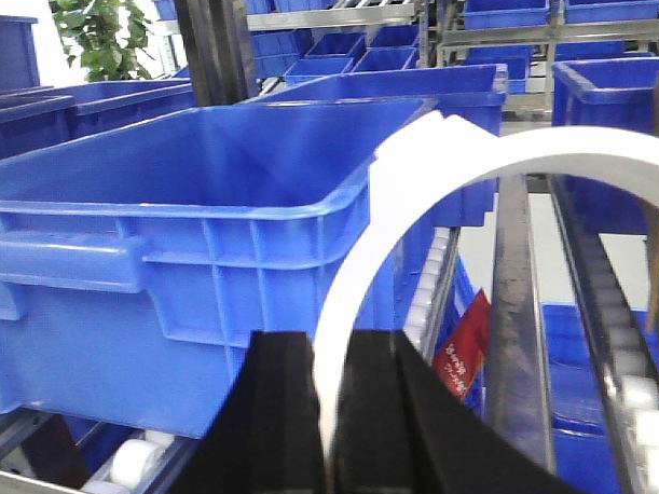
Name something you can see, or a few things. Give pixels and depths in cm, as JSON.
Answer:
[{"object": "large blue bin", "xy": [177, 178], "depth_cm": 65.0}]

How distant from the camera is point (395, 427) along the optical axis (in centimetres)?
8.2

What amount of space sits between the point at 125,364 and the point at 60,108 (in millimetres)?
543

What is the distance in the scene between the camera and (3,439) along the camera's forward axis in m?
0.413

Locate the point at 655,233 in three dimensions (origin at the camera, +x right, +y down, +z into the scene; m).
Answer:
(0.301, -0.013, 0.490)

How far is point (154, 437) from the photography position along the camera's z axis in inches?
14.68

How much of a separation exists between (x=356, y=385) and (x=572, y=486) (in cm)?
3.7

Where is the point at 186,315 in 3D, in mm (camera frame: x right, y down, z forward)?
(-82, 39, 306)

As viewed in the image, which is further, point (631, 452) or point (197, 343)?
point (631, 452)

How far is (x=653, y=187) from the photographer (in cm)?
11.1

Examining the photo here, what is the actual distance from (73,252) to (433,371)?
0.829 feet

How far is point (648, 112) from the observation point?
1.903 ft

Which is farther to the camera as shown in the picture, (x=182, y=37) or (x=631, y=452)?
(x=182, y=37)

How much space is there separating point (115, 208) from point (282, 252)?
9.3cm

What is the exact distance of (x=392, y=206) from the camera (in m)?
0.095

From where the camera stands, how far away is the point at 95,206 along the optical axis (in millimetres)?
287

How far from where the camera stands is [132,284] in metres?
0.287

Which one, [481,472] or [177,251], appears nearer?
[481,472]
